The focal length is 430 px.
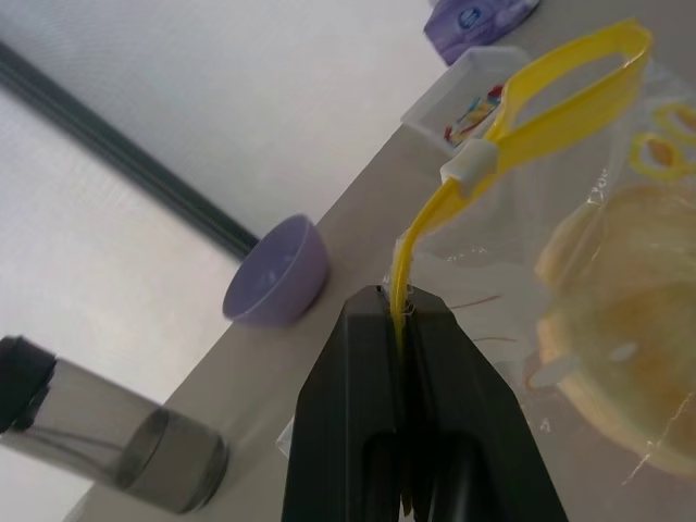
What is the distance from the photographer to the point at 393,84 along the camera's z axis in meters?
0.796

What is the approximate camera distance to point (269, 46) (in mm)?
721

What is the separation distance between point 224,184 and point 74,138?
0.804 ft

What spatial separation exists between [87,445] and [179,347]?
0.502 metres

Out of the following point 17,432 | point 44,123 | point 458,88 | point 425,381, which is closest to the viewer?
point 425,381

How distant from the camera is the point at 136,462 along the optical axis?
34.7 centimetres

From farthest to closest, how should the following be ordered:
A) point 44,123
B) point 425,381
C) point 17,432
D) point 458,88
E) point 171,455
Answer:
point 44,123 > point 458,88 > point 171,455 > point 17,432 > point 425,381

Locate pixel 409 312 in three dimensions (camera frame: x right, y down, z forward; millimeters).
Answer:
(11, 9, 76)

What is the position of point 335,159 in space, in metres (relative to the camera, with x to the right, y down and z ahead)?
(-0.024, -0.195, 0.818)

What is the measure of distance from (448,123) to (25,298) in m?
0.740

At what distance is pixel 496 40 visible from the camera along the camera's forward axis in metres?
0.529

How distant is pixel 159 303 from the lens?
789 mm

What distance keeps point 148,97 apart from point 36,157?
20.0 centimetres

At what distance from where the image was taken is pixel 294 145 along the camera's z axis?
795mm

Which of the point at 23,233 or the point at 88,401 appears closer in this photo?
the point at 88,401

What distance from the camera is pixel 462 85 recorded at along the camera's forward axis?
45.4cm

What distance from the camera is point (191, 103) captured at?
73.6 centimetres

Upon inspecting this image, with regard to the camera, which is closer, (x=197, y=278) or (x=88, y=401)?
(x=88, y=401)

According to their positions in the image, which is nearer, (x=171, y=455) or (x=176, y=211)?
(x=171, y=455)

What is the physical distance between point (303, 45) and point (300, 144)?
0.549ft

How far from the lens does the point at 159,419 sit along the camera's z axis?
380 mm

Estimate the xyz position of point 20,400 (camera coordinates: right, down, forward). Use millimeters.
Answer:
(-238, 101, 306)

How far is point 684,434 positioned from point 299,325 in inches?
13.70
